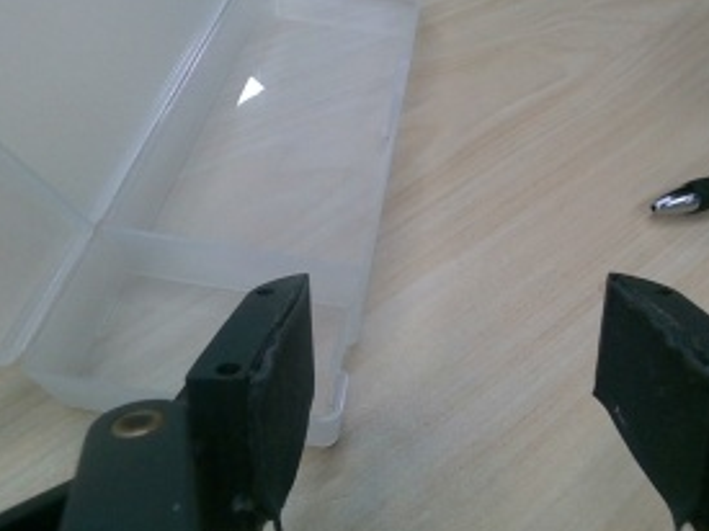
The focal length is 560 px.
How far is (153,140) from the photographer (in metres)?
0.189

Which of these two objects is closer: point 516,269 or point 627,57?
point 516,269

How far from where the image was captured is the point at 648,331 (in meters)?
0.081

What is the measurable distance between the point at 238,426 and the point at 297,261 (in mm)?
95

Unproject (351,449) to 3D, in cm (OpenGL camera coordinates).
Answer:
(0.0, -4.7, -14.1)

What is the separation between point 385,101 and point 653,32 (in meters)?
0.149

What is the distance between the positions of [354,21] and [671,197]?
15.2cm

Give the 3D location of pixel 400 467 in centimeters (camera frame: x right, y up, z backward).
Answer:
(1.2, -5.1, -13.8)

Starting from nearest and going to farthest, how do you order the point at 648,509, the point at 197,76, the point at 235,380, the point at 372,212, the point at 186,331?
the point at 235,380 < the point at 648,509 < the point at 186,331 < the point at 372,212 < the point at 197,76

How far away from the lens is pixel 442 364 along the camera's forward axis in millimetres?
155

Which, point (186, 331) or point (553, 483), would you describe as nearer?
point (553, 483)

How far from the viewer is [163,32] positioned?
0.661 feet

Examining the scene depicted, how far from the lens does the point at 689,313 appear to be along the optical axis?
0.263 ft

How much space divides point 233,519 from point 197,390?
1.8cm

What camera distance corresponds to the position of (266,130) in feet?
0.679

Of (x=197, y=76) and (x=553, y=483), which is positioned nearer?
(x=553, y=483)

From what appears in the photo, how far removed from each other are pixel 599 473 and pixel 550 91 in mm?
158

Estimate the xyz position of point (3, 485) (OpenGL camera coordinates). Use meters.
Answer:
(-0.080, -0.051, -0.134)

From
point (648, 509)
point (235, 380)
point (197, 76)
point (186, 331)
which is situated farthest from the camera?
point (197, 76)

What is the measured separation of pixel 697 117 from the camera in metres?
0.226

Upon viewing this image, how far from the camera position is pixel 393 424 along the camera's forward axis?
0.475 ft

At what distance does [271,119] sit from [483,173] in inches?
3.14

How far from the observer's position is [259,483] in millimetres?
73
